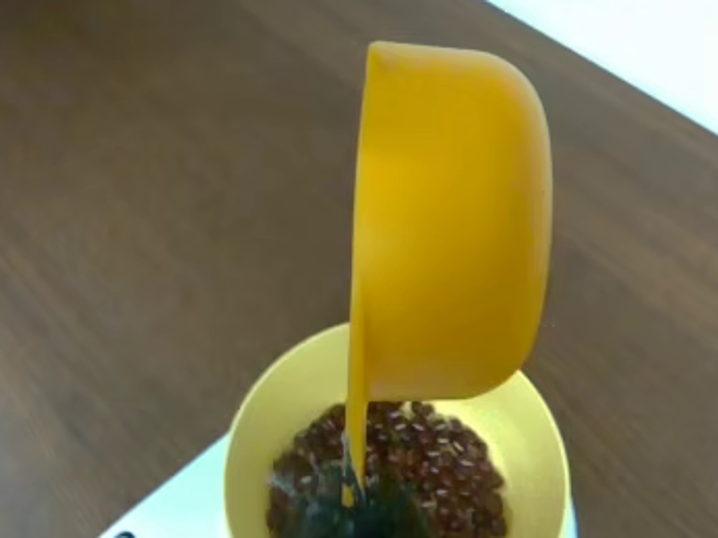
**What is the distance between the camera and the point at 191,176? Give it in centimetres.**
About 42.4 centimeters.

**Would the point at 644,123 be more than 20 centimeters from the camera in this shot?**
Yes.

**Which is at less depth: the point at 36,38 or the point at 32,311?**
The point at 32,311.

**is the point at 197,323 further away than 20 centimeters from cam**
Yes.

**I'm wondering how far the point at 644,123 is from the point at 197,323. Give it in centimetres.**
About 32.0 centimeters.

**What distance is the point at 197,228 from the camera at? Give it in centimetres.**
About 40.1 centimeters.

**What's the camera's distance to the point at 536,416? Give it in centimetres.**
About 24.7 centimeters.

